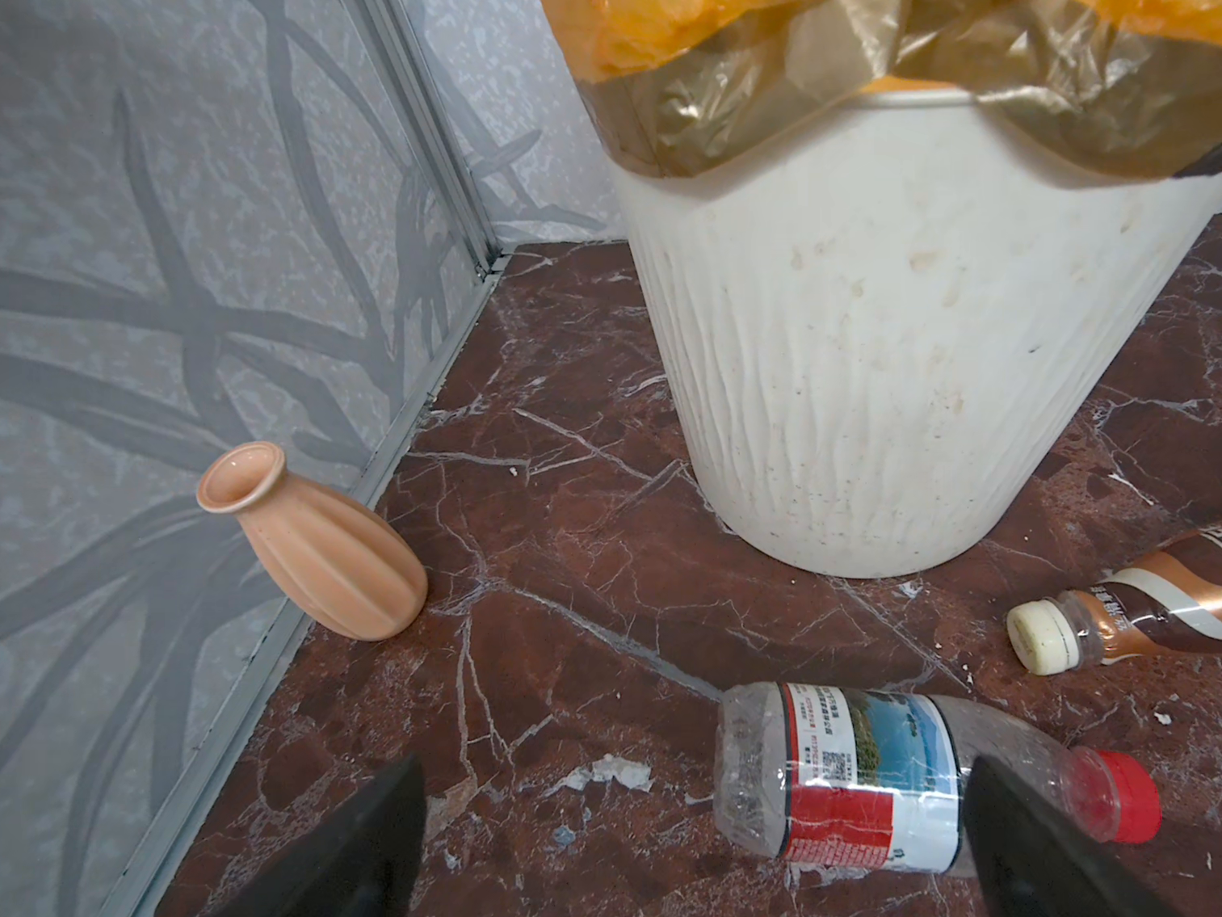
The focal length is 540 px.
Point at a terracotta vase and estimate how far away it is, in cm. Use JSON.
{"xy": [335, 557], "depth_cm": 27.9}
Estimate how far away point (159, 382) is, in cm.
33.7
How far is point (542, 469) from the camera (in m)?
0.401
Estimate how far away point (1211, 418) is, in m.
0.353
